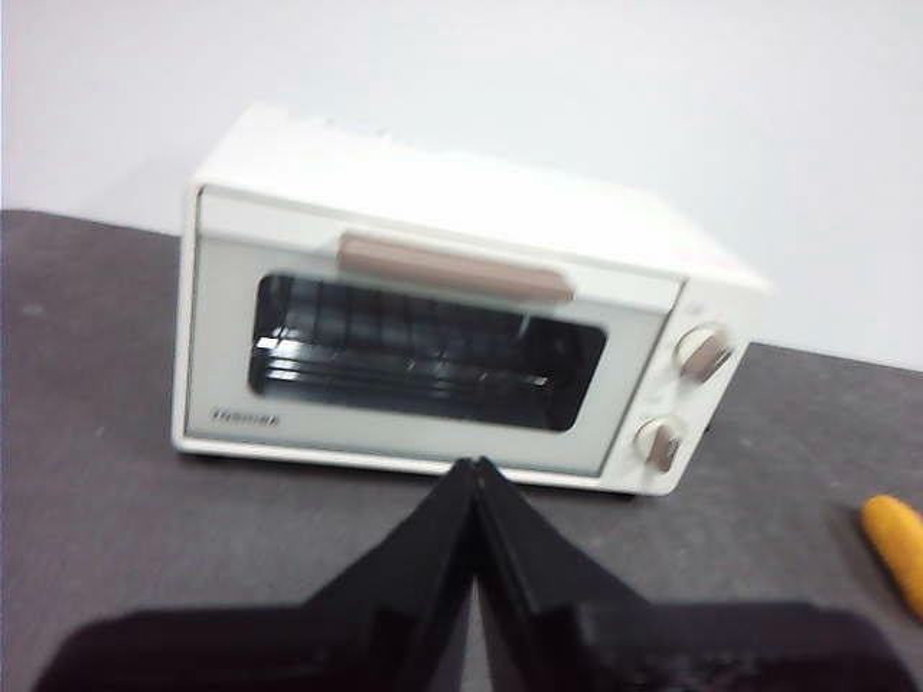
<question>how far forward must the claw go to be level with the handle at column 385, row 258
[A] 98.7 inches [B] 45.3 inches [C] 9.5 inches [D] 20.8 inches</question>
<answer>C</answer>
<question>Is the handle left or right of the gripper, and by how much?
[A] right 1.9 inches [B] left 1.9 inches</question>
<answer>B</answer>
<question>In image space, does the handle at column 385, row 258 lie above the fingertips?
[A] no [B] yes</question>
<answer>B</answer>
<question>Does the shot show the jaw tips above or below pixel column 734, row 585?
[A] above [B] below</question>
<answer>A</answer>
